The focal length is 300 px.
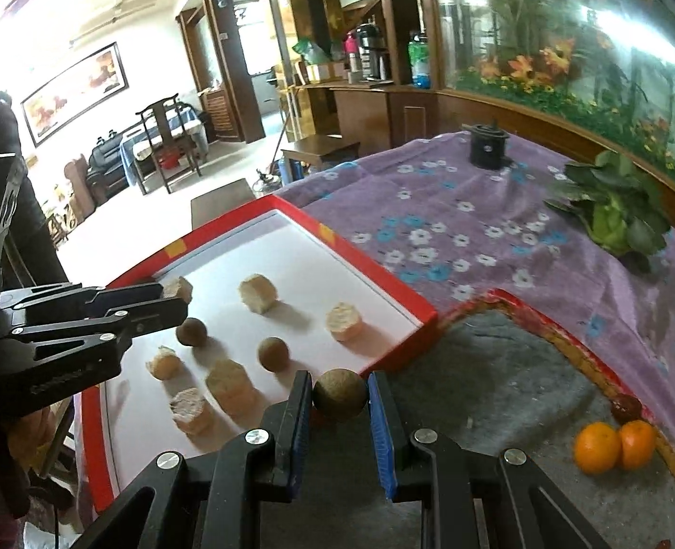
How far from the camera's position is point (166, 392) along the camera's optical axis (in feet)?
0.598

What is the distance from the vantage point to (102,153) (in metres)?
2.973

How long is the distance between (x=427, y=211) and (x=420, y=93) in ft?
3.990

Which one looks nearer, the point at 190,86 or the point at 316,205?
the point at 316,205

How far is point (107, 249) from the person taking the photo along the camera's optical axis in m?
2.014

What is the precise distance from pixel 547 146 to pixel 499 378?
1.178 metres

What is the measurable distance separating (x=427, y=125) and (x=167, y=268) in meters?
1.398

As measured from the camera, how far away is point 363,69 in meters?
1.422

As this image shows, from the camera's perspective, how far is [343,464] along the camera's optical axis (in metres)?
0.140

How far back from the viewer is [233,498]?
4.9 cm

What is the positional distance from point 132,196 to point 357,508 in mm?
3893

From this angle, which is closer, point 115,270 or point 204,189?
point 115,270

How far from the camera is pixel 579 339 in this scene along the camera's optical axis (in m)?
0.172

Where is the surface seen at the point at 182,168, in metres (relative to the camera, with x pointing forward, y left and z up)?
(3.087, 1.874, 1.338)

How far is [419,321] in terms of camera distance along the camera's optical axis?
7.72 inches

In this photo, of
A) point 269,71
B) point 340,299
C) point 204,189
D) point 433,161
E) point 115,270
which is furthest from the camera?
point 269,71

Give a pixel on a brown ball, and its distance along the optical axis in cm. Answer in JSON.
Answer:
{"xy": [340, 393], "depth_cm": 10.6}

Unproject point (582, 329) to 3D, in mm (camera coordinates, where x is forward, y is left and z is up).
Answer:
(177, -202, -38)
